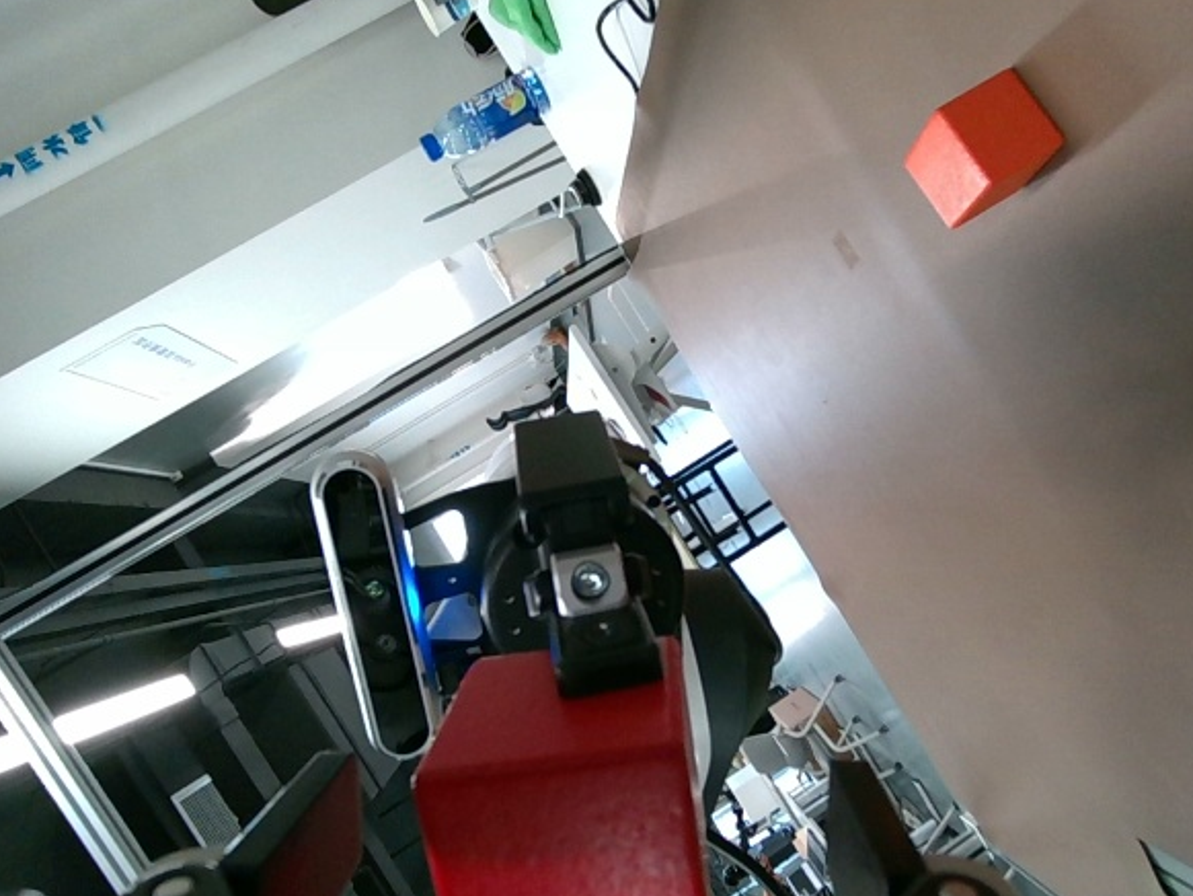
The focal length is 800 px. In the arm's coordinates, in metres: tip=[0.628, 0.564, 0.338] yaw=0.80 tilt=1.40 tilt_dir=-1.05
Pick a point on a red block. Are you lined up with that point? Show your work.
Red block: at (984, 144)
Spot straight below the gripper: right of the image
Error right in the image ≈ -0.134 m
Error up in the image ≈ -0.178 m
Image right, in the arm's axes = (cos(yaw), sin(yaw)) = (cos(0.80), sin(0.80)) = (0.697, 0.717)
Image up, in the arm's axes = (-sin(yaw), cos(yaw)) = (-0.717, 0.697)
Move = error right * image right + error up * image up = -0.134 * (0.697, 0.717) + (-0.178) * (-0.717, 0.697) = (0.034, -0.220) m
Goal = tip + move = (0.628, 0.564) + (0.034, -0.220) = (0.662, 0.344) m
Distance to move = sqrt(0.034^2 + (-0.220)^2) = 0.223 m
Lined up (within 0.02 m)? 0.223 >= 0.02, so no
